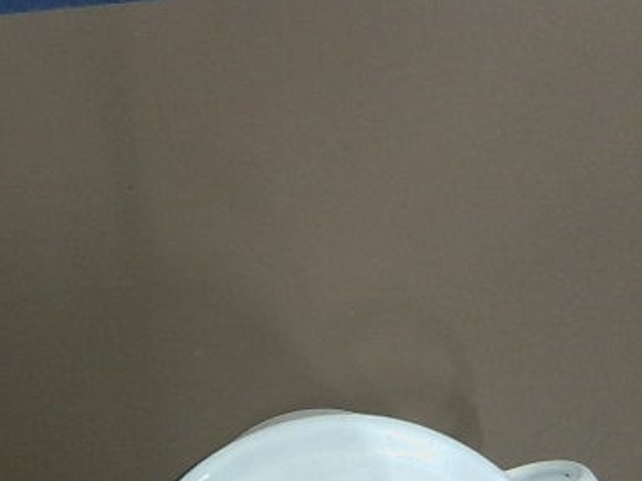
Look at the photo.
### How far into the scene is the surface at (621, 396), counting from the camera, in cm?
About 29.9 cm.

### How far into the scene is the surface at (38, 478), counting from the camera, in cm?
About 29.3 cm.

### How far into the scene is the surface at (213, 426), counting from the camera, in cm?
About 29.6 cm.

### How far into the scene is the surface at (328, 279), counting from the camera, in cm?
About 30.1 cm.

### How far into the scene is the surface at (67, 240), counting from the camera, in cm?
About 30.2 cm.

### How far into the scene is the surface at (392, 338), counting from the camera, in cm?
About 29.9 cm.

